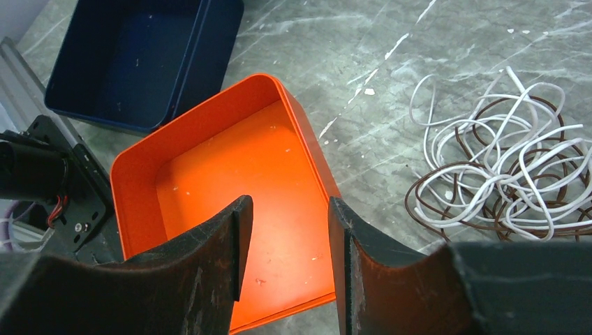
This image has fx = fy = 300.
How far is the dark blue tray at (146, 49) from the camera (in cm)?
34.5
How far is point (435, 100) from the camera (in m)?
0.255
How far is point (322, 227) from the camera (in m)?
0.264
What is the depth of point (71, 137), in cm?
39.2
